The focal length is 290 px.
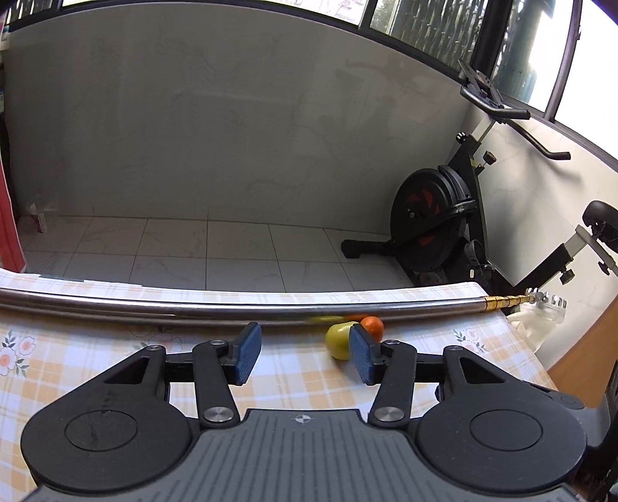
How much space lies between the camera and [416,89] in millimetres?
1098

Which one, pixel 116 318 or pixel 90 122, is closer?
pixel 116 318

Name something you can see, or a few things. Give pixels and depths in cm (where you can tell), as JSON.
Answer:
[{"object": "long metal pole", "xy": [193, 306], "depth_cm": 29.7}, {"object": "orange", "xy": [374, 326]}, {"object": "exercise bike", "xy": [436, 224], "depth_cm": 106.8}]

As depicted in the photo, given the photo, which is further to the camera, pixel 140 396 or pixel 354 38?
pixel 354 38

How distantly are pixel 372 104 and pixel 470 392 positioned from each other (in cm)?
131.1

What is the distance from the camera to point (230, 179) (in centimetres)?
121.5

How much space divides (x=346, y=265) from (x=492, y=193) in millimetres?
776

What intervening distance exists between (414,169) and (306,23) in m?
0.90

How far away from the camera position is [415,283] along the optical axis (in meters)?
1.28

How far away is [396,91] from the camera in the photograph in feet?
3.58

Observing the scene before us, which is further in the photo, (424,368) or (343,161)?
(343,161)

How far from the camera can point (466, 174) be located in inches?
37.67

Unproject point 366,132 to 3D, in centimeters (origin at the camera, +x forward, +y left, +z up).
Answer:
(120.7, -28.6, 58.5)

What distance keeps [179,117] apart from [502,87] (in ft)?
5.38

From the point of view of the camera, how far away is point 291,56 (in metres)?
0.93

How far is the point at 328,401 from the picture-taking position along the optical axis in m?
0.28

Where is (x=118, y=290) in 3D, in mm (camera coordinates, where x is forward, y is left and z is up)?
(310, 234, -38)

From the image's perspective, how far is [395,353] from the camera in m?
0.09
